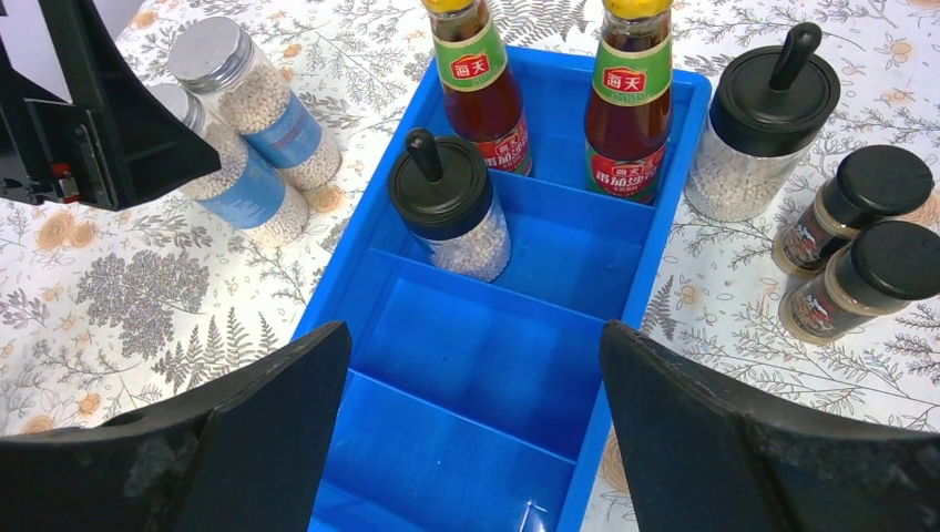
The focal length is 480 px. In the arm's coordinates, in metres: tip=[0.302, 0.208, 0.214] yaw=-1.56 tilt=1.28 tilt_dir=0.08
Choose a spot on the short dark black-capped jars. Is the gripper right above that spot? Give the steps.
Short dark black-capped jars: pixel (851, 210)
Spot straight below the gripper: (542, 407)
Error right in the picture ≈ 0.177 m
Error up in the picture ≈ 0.085 m
Picture right, in the arm's axes = (cos(yaw), sin(yaw)) = (cos(-1.56), sin(-1.56)) = (0.011, -1.000)
Picture up, in the arm's axes = (-sin(yaw), cos(yaw)) = (1.000, 0.011)
Move = error right × picture right + error up × picture up = 0.177 × (0.011, -1.000) + 0.085 × (1.000, 0.011) = (0.087, -0.176) m
Goal = tip + move = (0.302, 0.208) + (0.087, -0.176) = (0.389, 0.032) m
Length of the move = √(0.087² + (-0.176)²) = 0.196 m
Lined up (within 0.02 m)? 0.196 ≥ 0.02, so no
